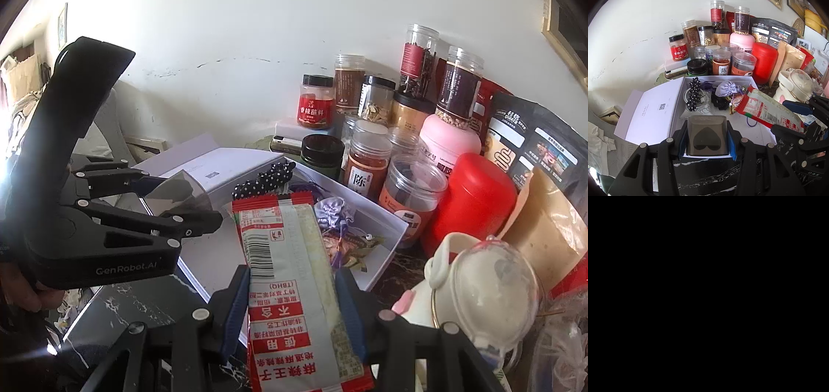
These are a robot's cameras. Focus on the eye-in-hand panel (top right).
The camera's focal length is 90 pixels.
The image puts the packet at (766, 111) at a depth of 4.2 in.
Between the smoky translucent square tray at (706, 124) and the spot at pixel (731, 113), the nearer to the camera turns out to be the smoky translucent square tray at (706, 124).
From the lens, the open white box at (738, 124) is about 9.1 in away.
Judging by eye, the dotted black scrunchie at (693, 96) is 8.4 in from the camera.
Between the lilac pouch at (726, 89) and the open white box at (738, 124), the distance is 4.0 in.
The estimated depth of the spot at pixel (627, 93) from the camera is 16.2 in.
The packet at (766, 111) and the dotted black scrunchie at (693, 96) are 6.2 in apart.
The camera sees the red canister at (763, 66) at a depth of 10.7 in.
